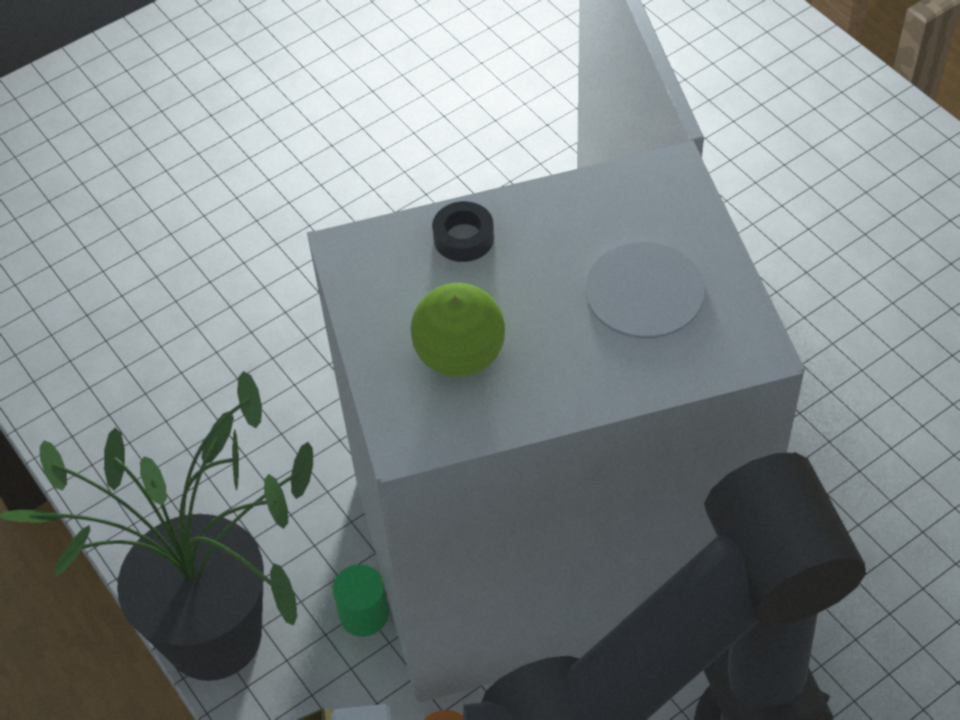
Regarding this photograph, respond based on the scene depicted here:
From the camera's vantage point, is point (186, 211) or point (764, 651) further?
point (186, 211)

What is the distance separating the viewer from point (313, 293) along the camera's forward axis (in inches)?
76.38

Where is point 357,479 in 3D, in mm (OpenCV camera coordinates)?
(-131, 128, 1725)

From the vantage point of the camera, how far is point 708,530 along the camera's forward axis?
4.927 feet

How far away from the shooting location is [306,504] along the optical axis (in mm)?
1770

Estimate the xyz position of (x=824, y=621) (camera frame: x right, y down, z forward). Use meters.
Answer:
(0.356, 0.270, 1.664)

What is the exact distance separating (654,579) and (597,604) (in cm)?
6.1

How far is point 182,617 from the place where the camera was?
61.13 inches

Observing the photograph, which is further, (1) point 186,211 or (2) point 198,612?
(1) point 186,211

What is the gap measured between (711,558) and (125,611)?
0.62 meters

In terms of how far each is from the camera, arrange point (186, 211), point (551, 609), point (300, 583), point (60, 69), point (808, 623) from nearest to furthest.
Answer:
point (808, 623)
point (551, 609)
point (300, 583)
point (186, 211)
point (60, 69)

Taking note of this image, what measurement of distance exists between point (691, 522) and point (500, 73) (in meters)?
0.86

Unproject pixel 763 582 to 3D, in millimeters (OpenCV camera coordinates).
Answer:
(212, 166, 1204)

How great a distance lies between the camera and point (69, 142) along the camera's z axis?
2101 mm

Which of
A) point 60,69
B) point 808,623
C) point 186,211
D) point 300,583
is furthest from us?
point 60,69

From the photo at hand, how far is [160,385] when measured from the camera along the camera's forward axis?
1.87 meters

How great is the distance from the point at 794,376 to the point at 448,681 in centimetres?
51.0

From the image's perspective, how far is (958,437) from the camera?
5.860ft

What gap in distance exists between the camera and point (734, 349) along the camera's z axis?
1339 millimetres

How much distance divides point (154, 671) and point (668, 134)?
1.52 m

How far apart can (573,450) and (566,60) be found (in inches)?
37.67

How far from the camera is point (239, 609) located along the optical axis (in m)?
1.55
